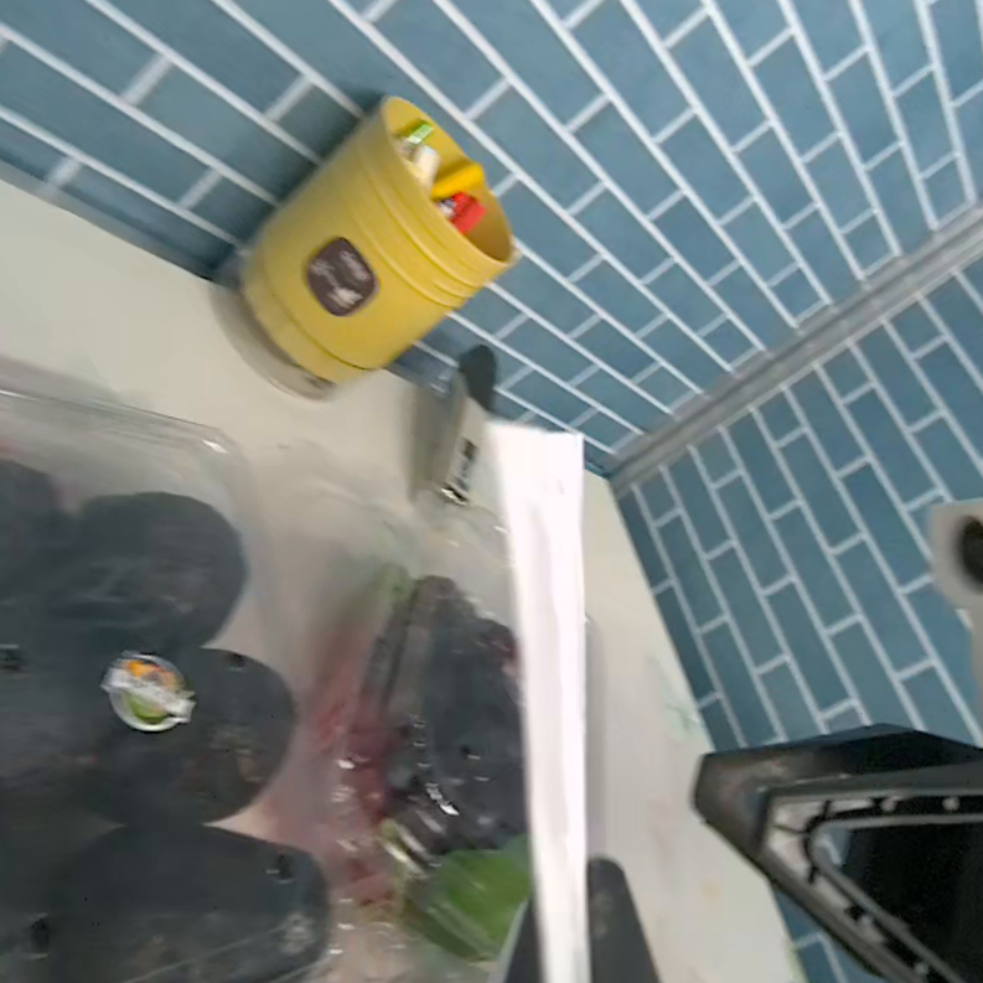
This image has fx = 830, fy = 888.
A ruler laid along the yellow pen cup at 373,262 would read about 6.9 inches.
Along the camera's viewing axis, the black-berry box at 20,710 is 8.5 inches out.
